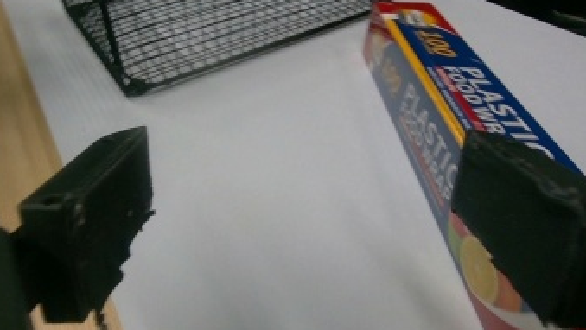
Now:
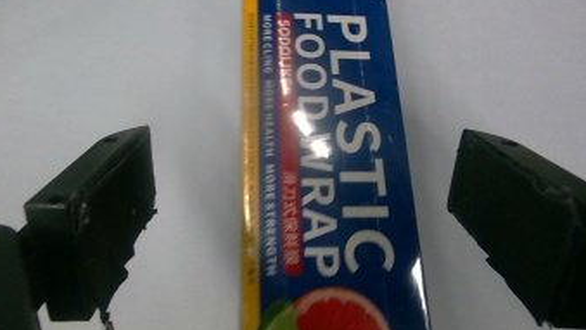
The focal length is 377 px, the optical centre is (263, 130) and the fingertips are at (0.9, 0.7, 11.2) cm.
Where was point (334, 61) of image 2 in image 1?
[473, 83]
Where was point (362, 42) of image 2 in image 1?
[482, 77]
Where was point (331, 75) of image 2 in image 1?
[474, 88]
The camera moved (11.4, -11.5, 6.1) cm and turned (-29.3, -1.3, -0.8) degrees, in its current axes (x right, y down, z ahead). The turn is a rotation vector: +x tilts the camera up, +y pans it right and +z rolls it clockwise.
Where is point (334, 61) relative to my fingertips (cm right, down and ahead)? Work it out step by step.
Same point in image 1: (473, 83)
Lens distortion: small
Corrected for the turn = (473, 83) rotated by (29.3, 1.3, 0.8) degrees = (538, -147)
Disparity in y = -147 − 61 = -208 px
Pixels from centre = -147 − 130 = -277 px
Depth = (focal length × move down − pixels from centre × move ahead) / disparity = (377 × (-11.5) − (-277) × 6.1) / (-208) = (-4335.5 − (-1689.7)) / (-208) = -2645.8 / (-208) = 12.7 cm
Right of the camera = (x − centre x) × depth / focal length = (334 − 263) × 12.7 / 377 = 2.4 cm
Down from the camera = (y − centre y) × depth / focal length = (61 − 130) × 12.7 / 377 = -2.3 cm
Offset = (right, down, depth) − fingertips = (2.4, -2.3, 12.7) − (0.9, 0.7, 11.2) = (1.5, -3.0, 1.5) cm
If I closed now, would that point be between the fingertips? no
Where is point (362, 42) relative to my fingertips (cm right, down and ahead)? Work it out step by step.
Same point in image 1: (482, 77)
Lens distortion: small
Corrected for the turn = (482, 77) rotated by (29.3, 1.3, 0.8) degrees = (552, -156)
Disparity in y = -156 − 42 = -198 px
Pixels from centre = -156 − 130 = -286 px
Depth = (focal length × move down − pixels from centre × move ahead) / disparity = (377 × (-11.5) − (-286) × 6.1) / (-198) = (-4335.5 − (-1744.6)) / (-198) = -2590.9 / (-198) = 13.1 cm
Right of the camera = (x − centre x) × depth / focal length = (362 − 263) × 13.1 / 377 = 3.4 cm
Down from the camera = (y − centre y) × depth / focal length = (42 − 130) × 13.1 / 377 = -3.1 cm
Offset = (right, down, depth) − fingertips = (3.4, -3.1, 13.1) − (0.9, 0.7, 11.2) = (2.5, -3.8, 1.9) cm
If I closed now, would that point be between the fingertips? no
